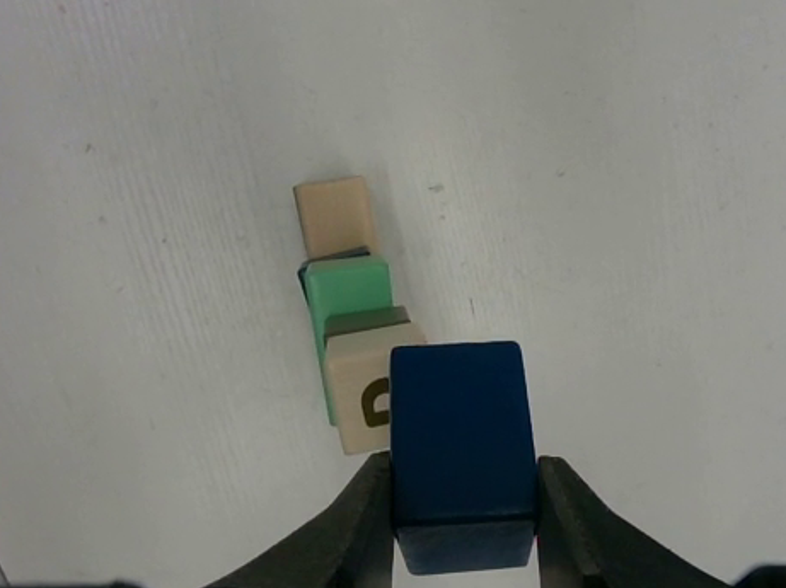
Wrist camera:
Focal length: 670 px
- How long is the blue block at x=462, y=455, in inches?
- 2.0 inches
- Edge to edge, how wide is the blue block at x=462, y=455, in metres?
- 0.028 metres
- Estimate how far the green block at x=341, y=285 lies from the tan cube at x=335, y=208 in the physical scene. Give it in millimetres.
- 62 millimetres
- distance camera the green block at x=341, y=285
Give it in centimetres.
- 23.8 centimetres
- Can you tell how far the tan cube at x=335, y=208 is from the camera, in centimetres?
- 28.5 centimetres
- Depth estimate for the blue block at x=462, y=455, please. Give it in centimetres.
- 13.5 centimetres
